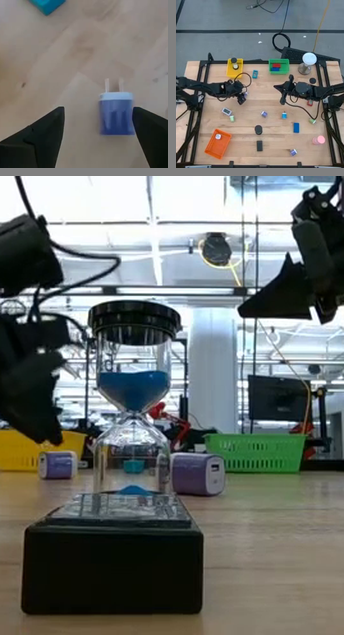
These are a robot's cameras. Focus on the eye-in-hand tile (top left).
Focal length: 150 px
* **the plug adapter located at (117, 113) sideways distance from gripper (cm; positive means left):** -1.5
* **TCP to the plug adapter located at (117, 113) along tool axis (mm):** 6
